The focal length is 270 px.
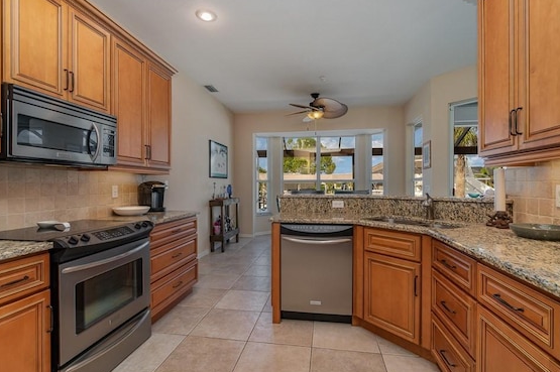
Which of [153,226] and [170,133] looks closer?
[153,226]

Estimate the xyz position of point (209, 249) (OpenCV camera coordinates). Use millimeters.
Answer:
(-1210, 1097, 4733)

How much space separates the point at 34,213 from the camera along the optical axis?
1.93m

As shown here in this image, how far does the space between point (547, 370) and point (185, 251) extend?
2670mm

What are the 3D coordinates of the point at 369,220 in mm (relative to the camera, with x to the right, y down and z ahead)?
(756, 289, 2292)

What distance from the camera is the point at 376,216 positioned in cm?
257

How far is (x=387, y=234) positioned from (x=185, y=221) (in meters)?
1.93

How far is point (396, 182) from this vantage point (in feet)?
18.1

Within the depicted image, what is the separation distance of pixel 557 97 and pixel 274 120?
4996 millimetres

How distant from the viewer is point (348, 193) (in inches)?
130

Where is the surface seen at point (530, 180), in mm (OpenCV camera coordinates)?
(1613, -31, 1747)

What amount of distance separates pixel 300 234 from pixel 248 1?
200 centimetres

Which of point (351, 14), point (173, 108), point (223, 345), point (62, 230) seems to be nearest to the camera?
point (62, 230)

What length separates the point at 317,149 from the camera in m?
6.54

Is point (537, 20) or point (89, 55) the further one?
point (89, 55)

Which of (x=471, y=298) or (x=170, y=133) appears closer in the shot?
(x=471, y=298)

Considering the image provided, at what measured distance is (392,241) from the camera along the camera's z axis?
2.01 metres

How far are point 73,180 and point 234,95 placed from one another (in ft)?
10.3

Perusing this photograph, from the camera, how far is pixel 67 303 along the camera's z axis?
4.90 feet

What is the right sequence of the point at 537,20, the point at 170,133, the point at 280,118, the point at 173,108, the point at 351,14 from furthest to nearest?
the point at 280,118 → the point at 173,108 → the point at 170,133 → the point at 351,14 → the point at 537,20

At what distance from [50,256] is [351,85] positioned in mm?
4173

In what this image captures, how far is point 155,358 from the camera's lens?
1.89m

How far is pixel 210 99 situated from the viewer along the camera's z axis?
15.9ft
